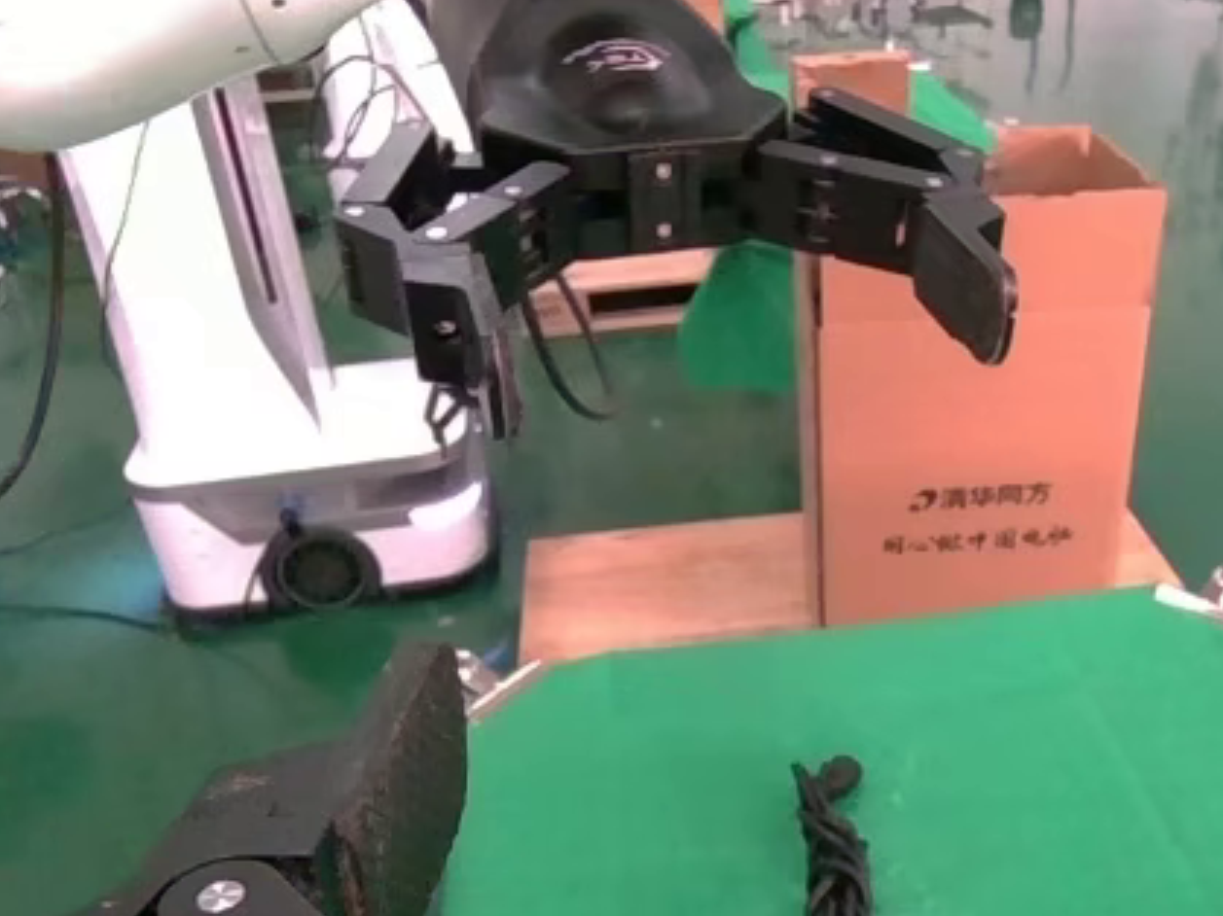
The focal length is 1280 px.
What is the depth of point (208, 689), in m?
2.25
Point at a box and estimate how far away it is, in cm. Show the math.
Pixel: (964, 453)
Edge pixels: (809, 380), (1141, 368)
Size in pixels = sqrt((1141 - 809)^2 + (380 - 368)^2) = 332 px
Actual size ≈ 39.5 cm
Depth = focal length * actual size / size in pixels = 1280 * 39.5 / 332 = 152.3 cm
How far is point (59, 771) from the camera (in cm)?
208.8
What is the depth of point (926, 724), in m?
0.89
